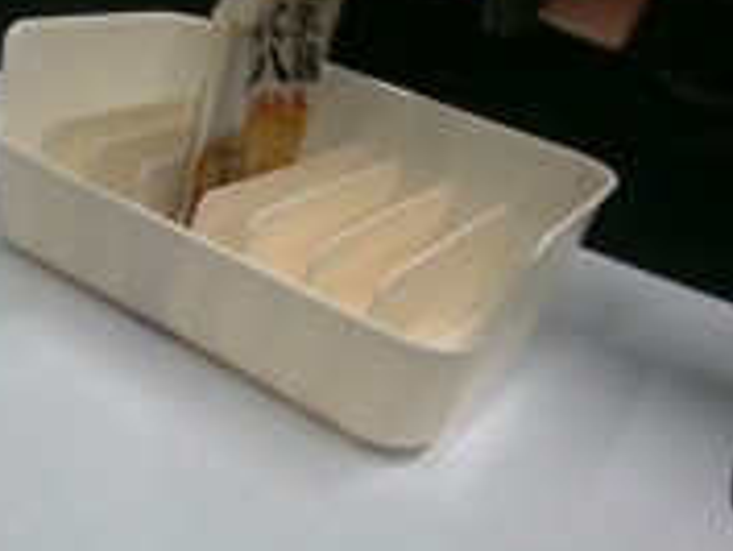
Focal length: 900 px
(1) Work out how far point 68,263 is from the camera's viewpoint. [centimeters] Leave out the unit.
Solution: 35.7
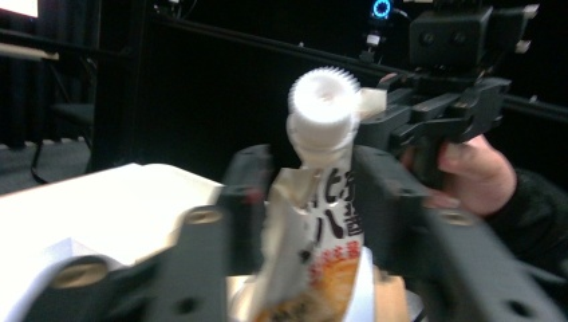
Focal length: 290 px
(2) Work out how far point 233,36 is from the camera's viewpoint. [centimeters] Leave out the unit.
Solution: 110.5
